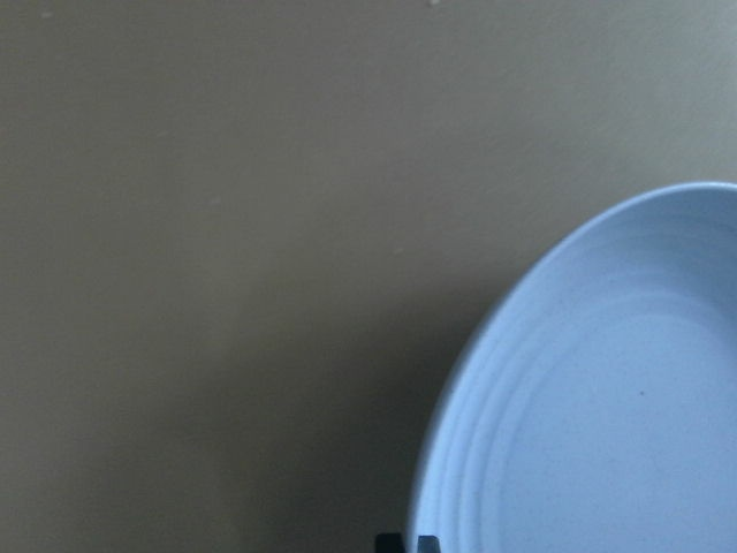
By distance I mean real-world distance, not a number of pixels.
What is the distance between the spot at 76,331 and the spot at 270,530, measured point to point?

0.092 m

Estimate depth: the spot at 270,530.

0.183 m

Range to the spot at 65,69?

0.156 m

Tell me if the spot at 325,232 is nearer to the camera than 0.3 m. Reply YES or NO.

YES

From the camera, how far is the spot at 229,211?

0.171 m

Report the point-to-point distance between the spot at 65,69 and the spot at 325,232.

0.090 m

